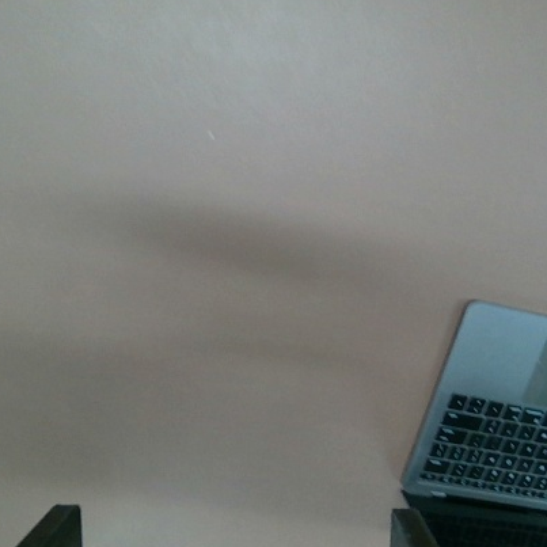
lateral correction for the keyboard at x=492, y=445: right
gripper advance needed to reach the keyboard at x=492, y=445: 35.2 centimeters
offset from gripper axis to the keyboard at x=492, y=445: right by 23.0 centimeters / down by 9.5 centimeters
